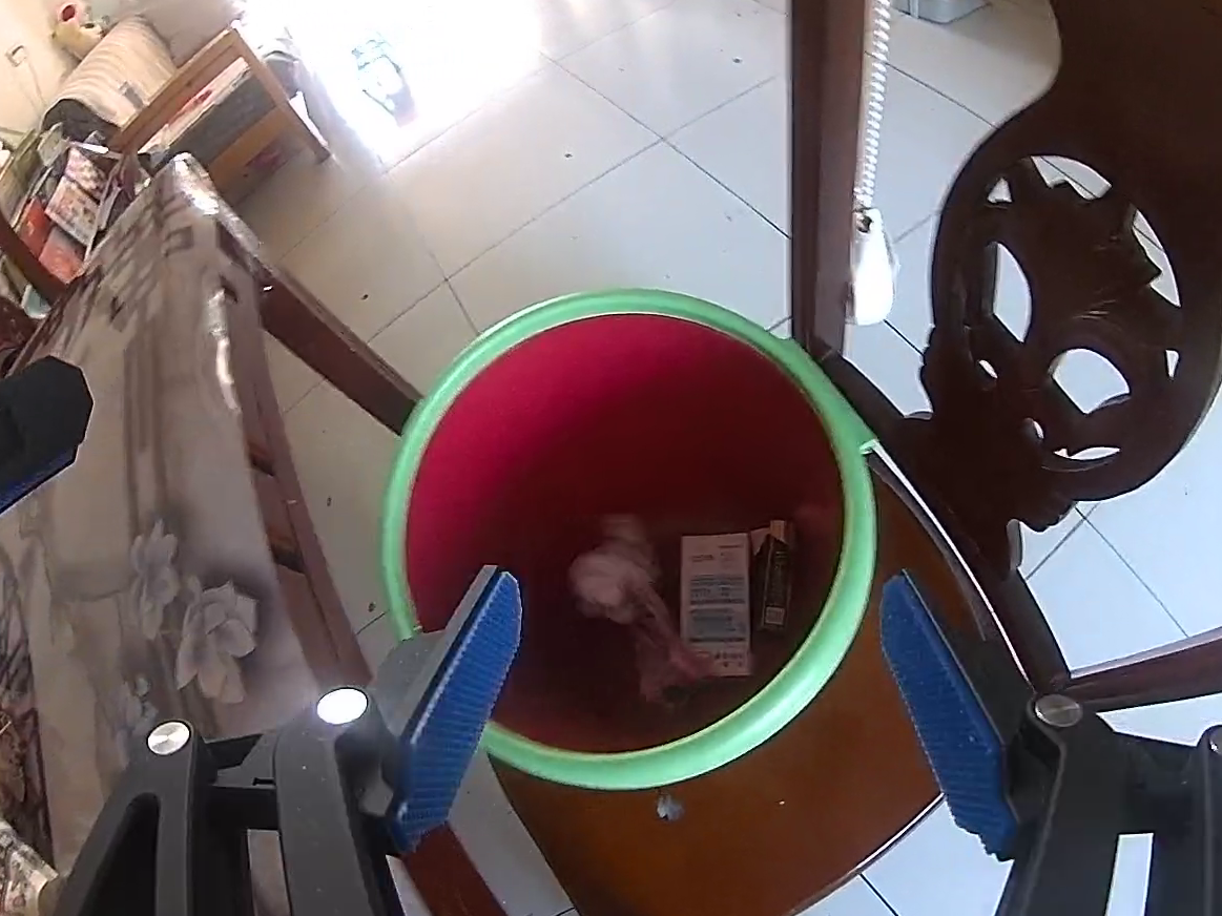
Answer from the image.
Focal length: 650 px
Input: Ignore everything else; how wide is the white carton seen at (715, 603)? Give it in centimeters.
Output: approx. 5.1 cm
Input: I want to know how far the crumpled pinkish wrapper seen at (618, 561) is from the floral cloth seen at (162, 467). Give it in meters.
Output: approx. 0.319 m
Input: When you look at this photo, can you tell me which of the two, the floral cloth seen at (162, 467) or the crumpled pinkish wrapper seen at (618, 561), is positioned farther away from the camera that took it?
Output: the crumpled pinkish wrapper
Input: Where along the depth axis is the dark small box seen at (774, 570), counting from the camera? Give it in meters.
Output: approx. 0.467 m
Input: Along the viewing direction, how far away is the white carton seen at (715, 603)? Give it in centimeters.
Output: approx. 46.4 cm
